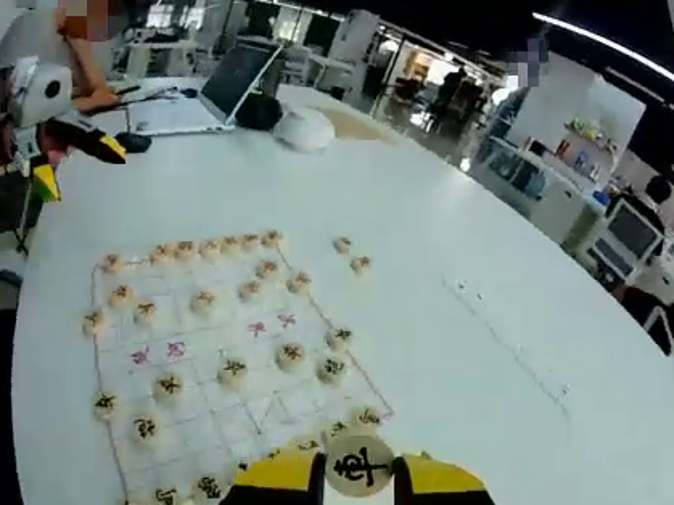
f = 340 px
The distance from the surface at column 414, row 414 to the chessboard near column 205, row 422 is 20 cm.
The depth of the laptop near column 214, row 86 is 91 cm.
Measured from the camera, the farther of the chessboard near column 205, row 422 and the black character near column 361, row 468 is the chessboard.
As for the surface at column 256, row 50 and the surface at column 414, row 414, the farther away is the surface at column 256, row 50.
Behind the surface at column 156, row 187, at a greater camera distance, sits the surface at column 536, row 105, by 366 cm.
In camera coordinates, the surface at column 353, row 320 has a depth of 38 cm.
